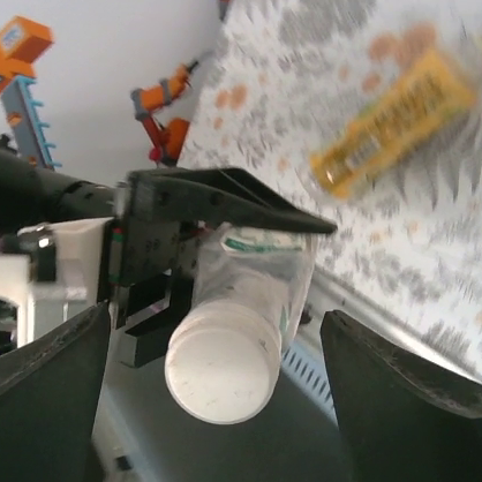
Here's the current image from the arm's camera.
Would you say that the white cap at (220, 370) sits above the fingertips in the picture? No
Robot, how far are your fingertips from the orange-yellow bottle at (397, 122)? 0.339 m
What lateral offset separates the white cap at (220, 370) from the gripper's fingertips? Right: 0.002 m
